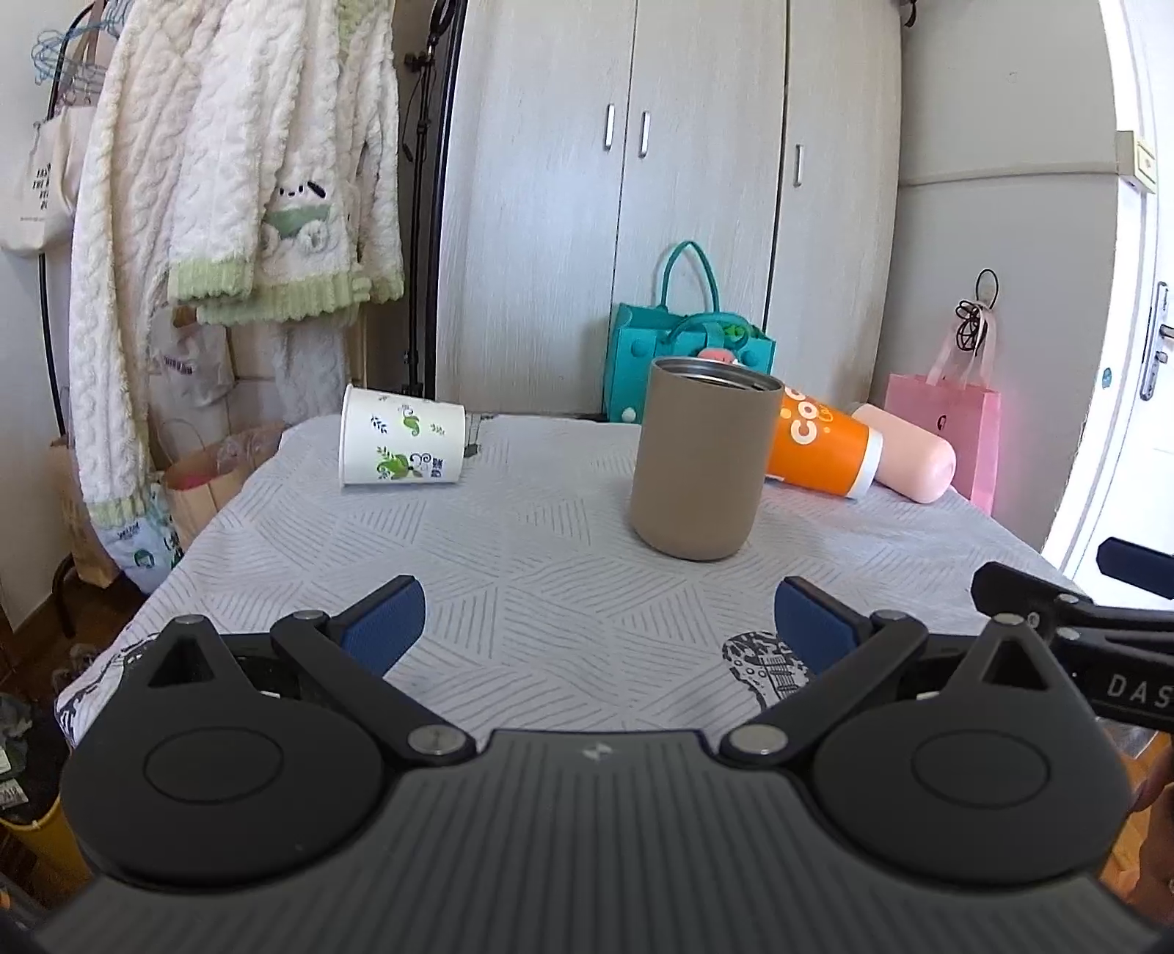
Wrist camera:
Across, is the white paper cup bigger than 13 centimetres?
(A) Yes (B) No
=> (B) No
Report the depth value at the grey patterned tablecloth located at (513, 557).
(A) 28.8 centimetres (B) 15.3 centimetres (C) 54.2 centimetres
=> (A) 28.8 centimetres
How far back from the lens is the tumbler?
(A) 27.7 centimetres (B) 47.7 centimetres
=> (A) 27.7 centimetres
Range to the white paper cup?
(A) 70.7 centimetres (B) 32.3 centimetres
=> (B) 32.3 centimetres
